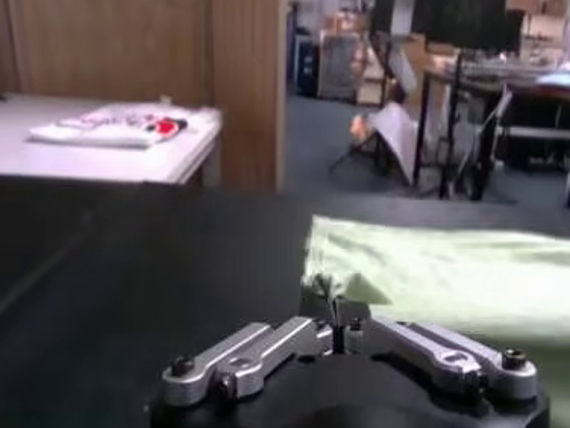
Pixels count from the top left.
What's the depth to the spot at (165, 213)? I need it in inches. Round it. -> 21in from the camera.
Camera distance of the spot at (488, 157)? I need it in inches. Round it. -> It's 87in away.
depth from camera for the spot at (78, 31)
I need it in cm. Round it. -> Roughly 130cm from the viewpoint.
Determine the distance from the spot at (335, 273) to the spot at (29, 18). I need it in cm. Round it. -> I get 122cm.
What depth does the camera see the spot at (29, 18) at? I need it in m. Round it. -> 1.27m or so.
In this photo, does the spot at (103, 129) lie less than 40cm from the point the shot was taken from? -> no
